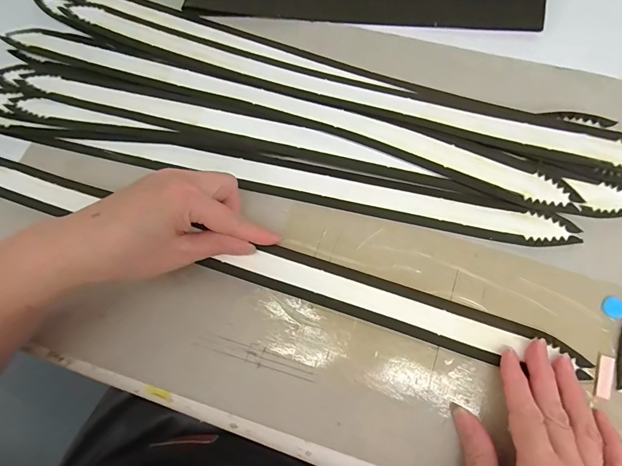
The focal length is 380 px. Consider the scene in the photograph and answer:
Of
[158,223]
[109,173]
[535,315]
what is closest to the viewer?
[158,223]

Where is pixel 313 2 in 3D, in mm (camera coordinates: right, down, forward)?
(4, -235, 388)

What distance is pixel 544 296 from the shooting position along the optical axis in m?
0.285

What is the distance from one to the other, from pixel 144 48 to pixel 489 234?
37.0 cm

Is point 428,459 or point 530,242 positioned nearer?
point 428,459

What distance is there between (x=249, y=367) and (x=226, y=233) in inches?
4.12

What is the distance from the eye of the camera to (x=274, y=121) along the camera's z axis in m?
0.345

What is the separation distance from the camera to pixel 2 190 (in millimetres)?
367

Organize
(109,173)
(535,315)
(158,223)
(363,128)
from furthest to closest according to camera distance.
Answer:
(109,173) > (363,128) > (535,315) > (158,223)

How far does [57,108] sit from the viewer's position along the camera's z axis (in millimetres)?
369

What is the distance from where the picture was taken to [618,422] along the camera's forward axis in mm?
258

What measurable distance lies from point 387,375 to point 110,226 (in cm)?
21.7

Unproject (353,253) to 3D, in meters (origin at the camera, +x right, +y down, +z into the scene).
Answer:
(0.035, 0.017, 0.312)

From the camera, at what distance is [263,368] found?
0.966 feet

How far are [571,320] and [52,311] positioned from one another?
0.406 meters

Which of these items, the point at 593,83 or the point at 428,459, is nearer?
the point at 428,459

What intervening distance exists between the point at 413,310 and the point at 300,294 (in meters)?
0.090

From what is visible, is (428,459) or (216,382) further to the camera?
(216,382)

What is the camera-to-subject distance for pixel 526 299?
28.6cm

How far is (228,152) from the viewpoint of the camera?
35.0cm

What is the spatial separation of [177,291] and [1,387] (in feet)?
0.892

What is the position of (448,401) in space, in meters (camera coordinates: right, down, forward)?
(0.101, 0.124, 0.273)

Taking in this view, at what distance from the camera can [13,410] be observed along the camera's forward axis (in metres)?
0.438
